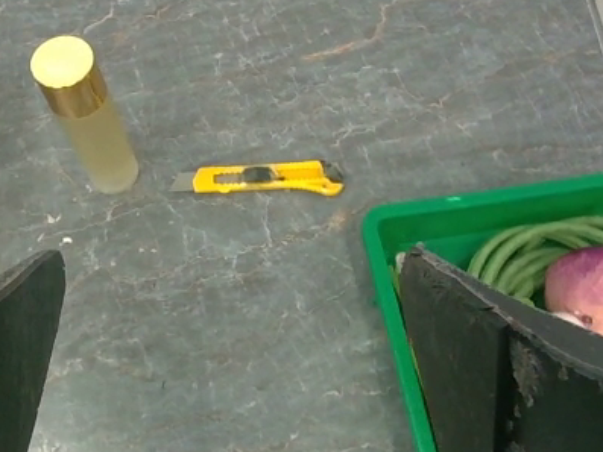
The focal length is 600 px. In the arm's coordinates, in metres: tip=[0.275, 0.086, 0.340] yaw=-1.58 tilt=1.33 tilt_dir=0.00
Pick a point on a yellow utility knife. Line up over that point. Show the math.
Yellow utility knife: at (313, 176)
Going straight down, the gripper lands at: (254, 406)
Error right in the picture ≈ 0.056 m
Error up in the picture ≈ 0.186 m
Picture right, in the arm's axes = (cos(yaw), sin(yaw)) = (cos(-1.58), sin(-1.58)) = (-0.009, -1.000)
Picture up, in the arm's axes = (-sin(yaw), cos(yaw)) = (1.000, -0.009)
Move = error right * picture right + error up * picture up = 0.056 * (-0.009, -1.000) + 0.186 * (1.000, -0.009) = (0.185, -0.058) m
Goal = tip + move = (0.275, 0.086) + (0.185, -0.058) = (0.460, 0.028) m
Distance to move = sqrt(0.185^2 + (-0.058)^2) = 0.194 m
Lined up already (within 0.02 m)? 0.194 >= 0.02, so no
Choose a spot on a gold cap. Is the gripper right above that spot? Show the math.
Gold cap: at (64, 67)
Going straight down, the gripper lands at: (254, 406)
Error right in the picture ≈ -0.113 m
Error up in the picture ≈ 0.188 m
Picture right, in the arm's axes = (cos(yaw), sin(yaw)) = (cos(-1.58), sin(-1.58)) = (-0.009, -1.000)
Picture up, in the arm's axes = (-sin(yaw), cos(yaw)) = (1.000, -0.009)
Move = error right * picture right + error up * picture up = -0.113 * (-0.009, -1.000) + 0.188 * (1.000, -0.009) = (0.189, 0.111) m
Goal = tip + move = (0.275, 0.086) + (0.189, 0.111) = (0.464, 0.197) m
Distance to move = sqrt(0.189^2 + 0.111^2) = 0.219 m
Lined up (within 0.02 m)? 0.219 >= 0.02, so no
